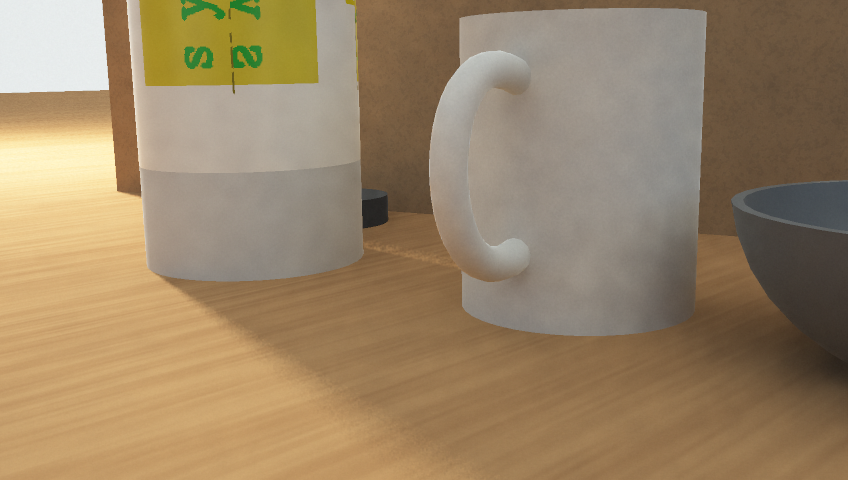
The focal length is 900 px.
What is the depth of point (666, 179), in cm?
25.4
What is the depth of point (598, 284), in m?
0.25
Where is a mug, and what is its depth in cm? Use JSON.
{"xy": [573, 168], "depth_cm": 24.8}
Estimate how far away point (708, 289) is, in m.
0.31
